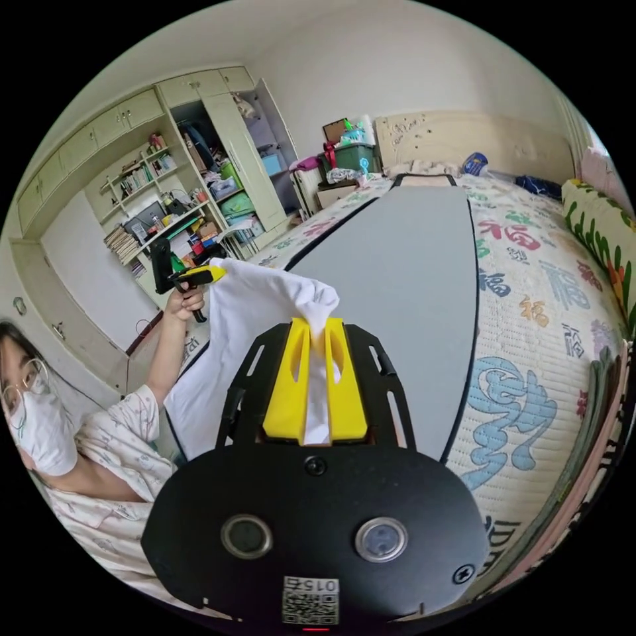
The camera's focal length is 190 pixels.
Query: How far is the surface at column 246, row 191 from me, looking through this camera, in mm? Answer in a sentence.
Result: The surface at column 246, row 191 sits 2360 mm from the camera.
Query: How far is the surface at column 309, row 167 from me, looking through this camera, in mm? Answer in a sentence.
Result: The surface at column 309, row 167 sits 2073 mm from the camera.
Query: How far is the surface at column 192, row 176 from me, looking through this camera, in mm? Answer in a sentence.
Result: The surface at column 192, row 176 sits 1815 mm from the camera.
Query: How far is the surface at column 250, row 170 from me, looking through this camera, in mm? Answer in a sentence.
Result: The surface at column 250, row 170 sits 2250 mm from the camera.
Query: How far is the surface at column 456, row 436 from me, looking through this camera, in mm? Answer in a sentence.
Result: The surface at column 456, row 436 sits 190 mm from the camera.
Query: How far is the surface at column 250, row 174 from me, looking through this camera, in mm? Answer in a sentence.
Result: The surface at column 250, row 174 sits 2272 mm from the camera.
